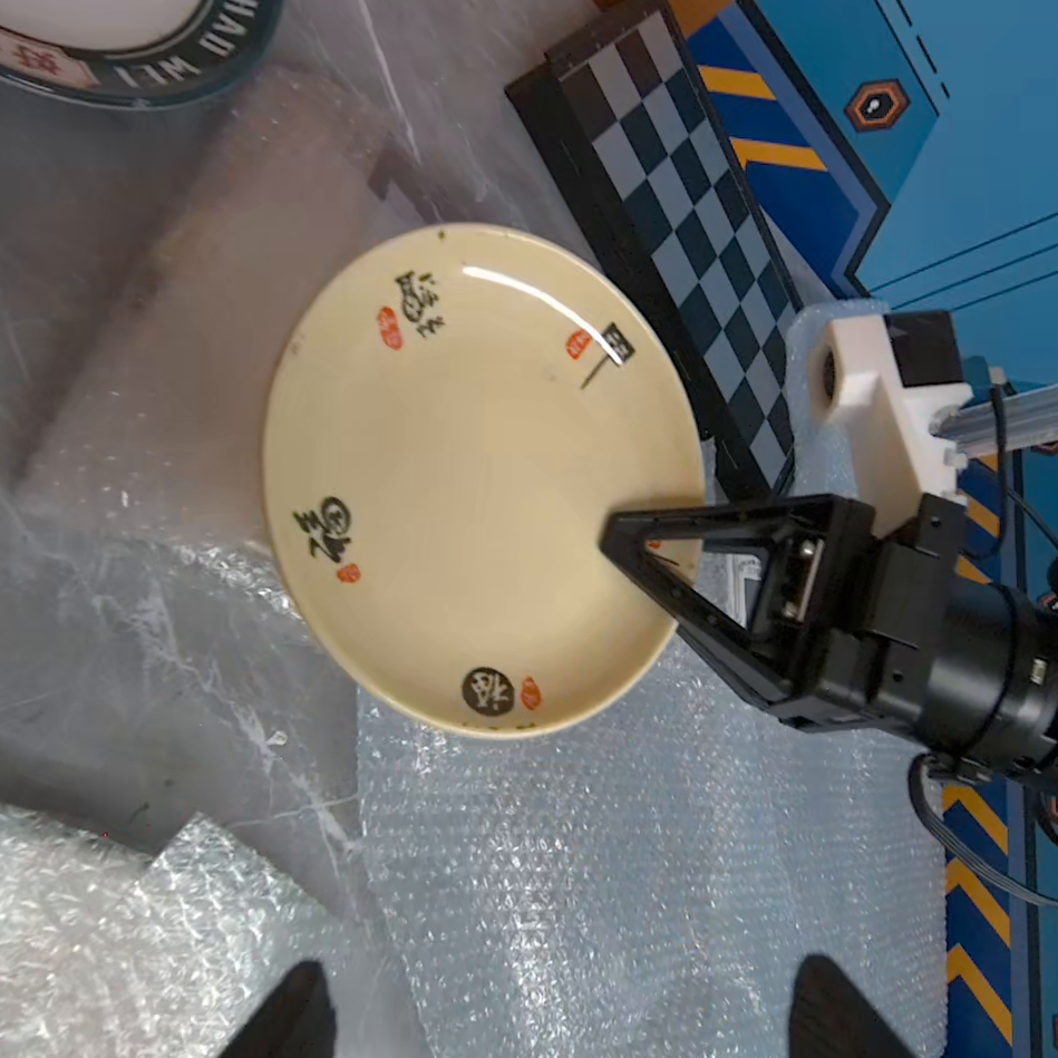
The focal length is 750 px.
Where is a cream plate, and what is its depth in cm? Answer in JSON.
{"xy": [476, 411], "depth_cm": 24.9}
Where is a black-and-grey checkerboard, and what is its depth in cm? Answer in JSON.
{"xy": [618, 109], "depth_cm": 46.5}
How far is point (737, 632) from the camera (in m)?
0.26
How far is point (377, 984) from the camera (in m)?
0.34
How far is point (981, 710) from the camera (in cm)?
23.6
